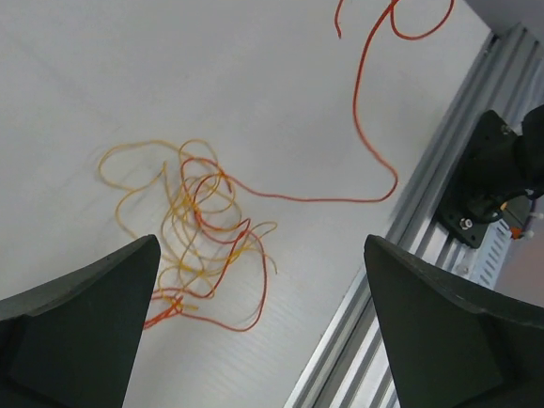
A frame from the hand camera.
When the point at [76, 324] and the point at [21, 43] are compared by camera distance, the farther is the point at [21, 43].
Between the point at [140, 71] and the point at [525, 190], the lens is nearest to the point at [140, 71].
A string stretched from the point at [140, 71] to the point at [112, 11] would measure 0.06 meters.
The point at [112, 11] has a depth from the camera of 0.34 meters.
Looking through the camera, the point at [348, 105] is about 0.42 meters away.
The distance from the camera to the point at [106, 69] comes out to 0.32 meters.
